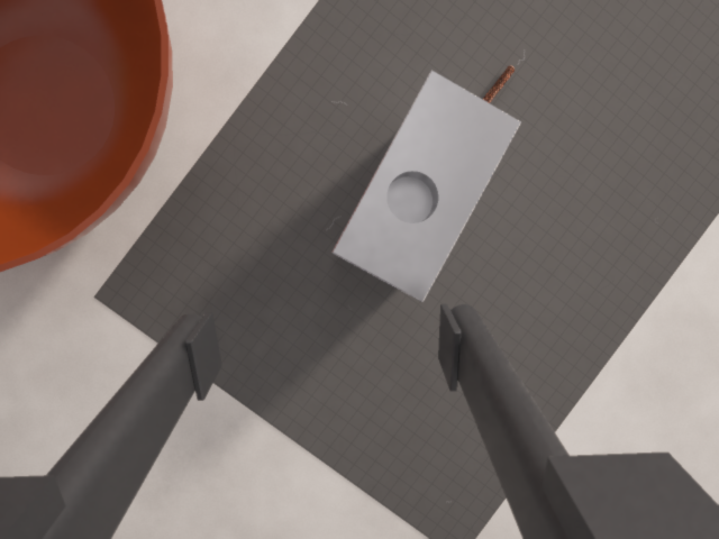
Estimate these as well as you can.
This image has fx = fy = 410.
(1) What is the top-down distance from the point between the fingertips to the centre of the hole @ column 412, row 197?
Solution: 6.2 centimeters
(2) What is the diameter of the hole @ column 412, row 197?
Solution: 2.2 centimeters
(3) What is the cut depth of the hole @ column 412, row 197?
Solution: 1.1 centimeters
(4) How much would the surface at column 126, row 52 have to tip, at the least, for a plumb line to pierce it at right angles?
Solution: 37 deg
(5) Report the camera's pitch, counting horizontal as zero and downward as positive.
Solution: 87 deg
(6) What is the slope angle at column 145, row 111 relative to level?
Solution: 40 deg
